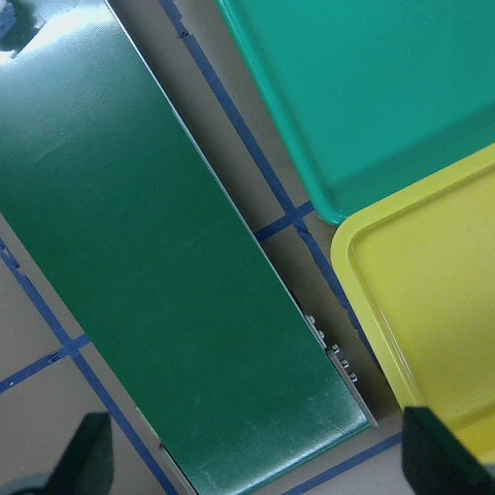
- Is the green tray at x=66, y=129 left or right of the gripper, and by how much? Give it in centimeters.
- 12.1 cm left
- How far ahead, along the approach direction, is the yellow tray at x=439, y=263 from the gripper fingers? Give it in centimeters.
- 26.9 cm
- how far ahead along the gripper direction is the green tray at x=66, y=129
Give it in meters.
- 0.196 m
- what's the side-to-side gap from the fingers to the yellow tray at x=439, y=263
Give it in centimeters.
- 18.3 cm right
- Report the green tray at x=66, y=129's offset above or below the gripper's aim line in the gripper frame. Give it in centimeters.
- 12.1 cm up
